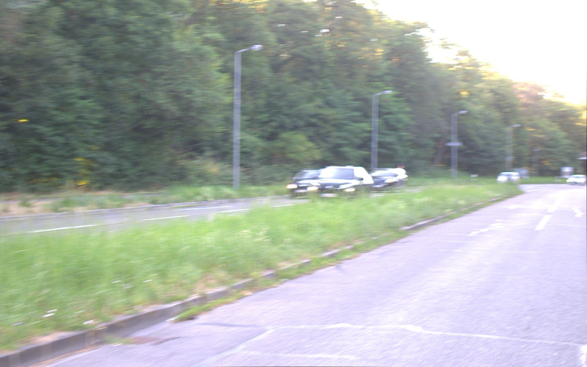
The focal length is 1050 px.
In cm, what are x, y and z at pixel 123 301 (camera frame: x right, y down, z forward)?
(-165, 118, 1023)

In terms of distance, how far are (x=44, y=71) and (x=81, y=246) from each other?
29.3 meters

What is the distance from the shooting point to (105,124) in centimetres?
4523

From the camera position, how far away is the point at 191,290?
39.0 feet

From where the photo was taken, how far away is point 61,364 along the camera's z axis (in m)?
8.38

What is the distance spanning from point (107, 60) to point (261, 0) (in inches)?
926

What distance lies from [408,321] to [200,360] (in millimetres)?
3086

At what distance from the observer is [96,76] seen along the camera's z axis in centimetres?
4268

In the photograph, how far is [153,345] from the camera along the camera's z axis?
9.39 meters

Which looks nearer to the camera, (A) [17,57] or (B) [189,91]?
(A) [17,57]

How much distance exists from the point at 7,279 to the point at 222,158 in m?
55.9

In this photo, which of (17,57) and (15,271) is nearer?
(15,271)

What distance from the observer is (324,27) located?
3117 inches

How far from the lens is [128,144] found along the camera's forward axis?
47.3m

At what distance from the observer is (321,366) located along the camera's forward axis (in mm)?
8378

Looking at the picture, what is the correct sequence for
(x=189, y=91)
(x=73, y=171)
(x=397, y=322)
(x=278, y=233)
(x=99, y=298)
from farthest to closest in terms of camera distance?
(x=189, y=91)
(x=73, y=171)
(x=278, y=233)
(x=397, y=322)
(x=99, y=298)

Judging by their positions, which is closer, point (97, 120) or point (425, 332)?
point (425, 332)

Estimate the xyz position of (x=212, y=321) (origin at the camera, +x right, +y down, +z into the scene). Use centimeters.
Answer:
(-81, 145, 1072)

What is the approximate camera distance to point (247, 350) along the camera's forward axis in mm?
9000

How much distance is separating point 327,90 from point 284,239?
63152 mm

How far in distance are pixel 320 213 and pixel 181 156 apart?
1372 inches

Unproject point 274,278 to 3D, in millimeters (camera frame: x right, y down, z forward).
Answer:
(-240, 1339, 14273)

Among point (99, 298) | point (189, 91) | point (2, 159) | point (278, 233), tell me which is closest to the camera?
point (99, 298)
